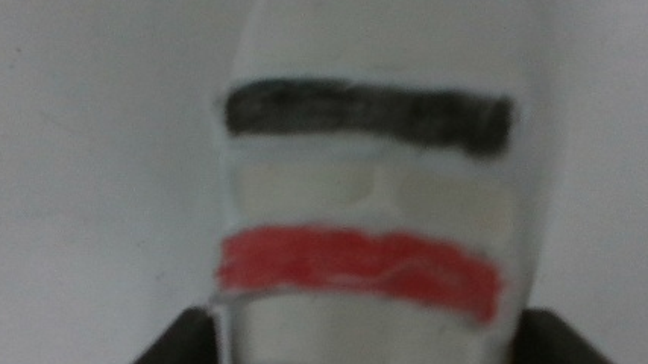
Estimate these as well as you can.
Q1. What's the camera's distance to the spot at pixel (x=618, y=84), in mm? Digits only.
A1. 112

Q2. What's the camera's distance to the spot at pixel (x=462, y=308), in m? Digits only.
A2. 0.086

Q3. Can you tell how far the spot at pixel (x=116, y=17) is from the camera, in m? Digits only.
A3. 0.129

